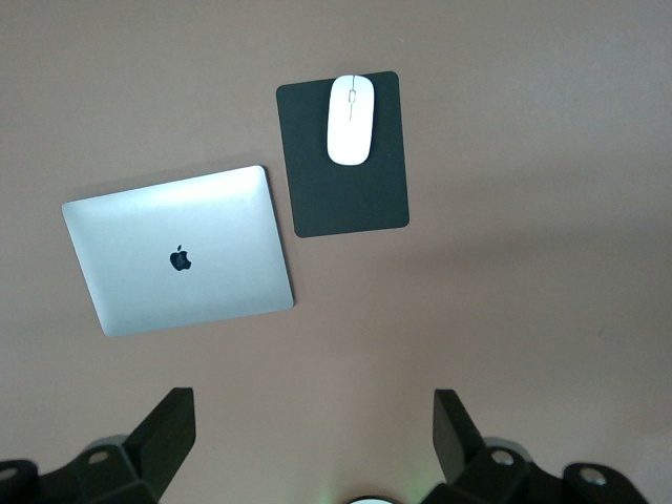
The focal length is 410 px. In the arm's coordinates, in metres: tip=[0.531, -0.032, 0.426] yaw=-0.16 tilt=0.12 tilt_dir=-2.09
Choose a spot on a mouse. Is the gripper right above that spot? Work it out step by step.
Mouse: pixel (351, 99)
Spot straight below the gripper: (344, 240)
Offset right in the picture: about 0.012 m
Offset up in the picture: about 0.188 m
Picture right, in the arm's axes = (cos(yaw), sin(yaw)) = (cos(-0.16), sin(-0.16)) = (0.987, -0.159)
Picture up, in the arm's axes = (-sin(yaw), cos(yaw)) = (0.159, 0.987)
Move = offset right * picture right + offset up * picture up = 0.012 * (0.987, -0.159) + 0.188 * (0.159, 0.987) = (0.042, 0.184) m
Target = tip + move = (0.531, -0.032) + (0.042, 0.184) = (0.573, 0.152) m
Length of the move = sqrt(0.042^2 + 0.184^2) = 0.189 m
Lined up (within 0.02 m)? 0.189 >= 0.02, so no
